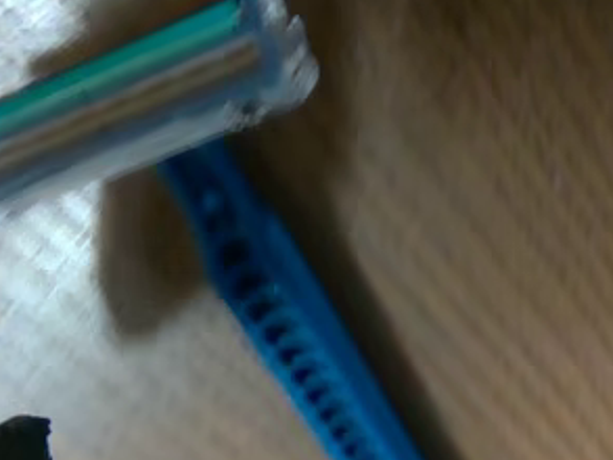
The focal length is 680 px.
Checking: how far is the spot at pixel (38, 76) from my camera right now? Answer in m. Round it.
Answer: ~0.09 m
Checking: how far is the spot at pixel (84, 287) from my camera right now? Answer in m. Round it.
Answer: ~0.10 m
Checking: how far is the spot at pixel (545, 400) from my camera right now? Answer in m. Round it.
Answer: ~0.11 m
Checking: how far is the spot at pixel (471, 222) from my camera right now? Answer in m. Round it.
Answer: ~0.09 m
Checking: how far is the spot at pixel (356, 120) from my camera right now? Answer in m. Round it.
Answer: ~0.09 m
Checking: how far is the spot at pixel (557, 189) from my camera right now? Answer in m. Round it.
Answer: ~0.09 m
